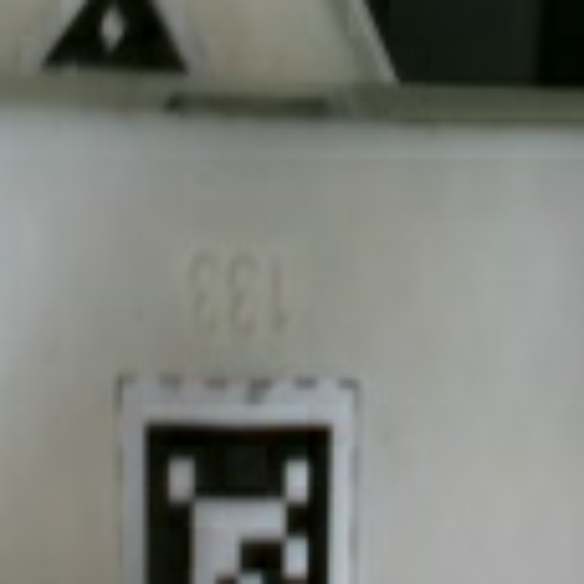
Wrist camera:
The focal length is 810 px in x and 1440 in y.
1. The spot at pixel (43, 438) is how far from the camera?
roughly 8.3 centimeters
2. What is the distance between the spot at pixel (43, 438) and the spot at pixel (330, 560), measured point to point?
roughly 3.0 centimeters
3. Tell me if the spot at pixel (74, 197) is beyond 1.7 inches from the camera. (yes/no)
yes
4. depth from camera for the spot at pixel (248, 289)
roughly 8.1 centimeters
